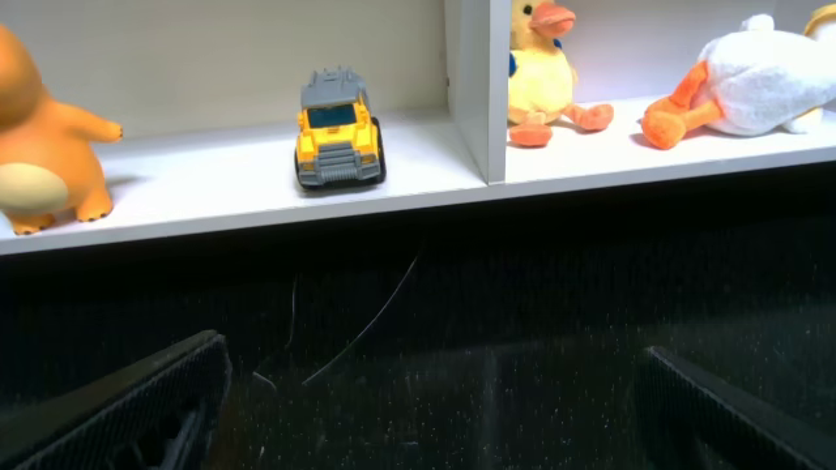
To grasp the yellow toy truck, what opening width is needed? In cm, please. about 5.3 cm
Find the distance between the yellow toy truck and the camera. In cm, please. about 28.2 cm
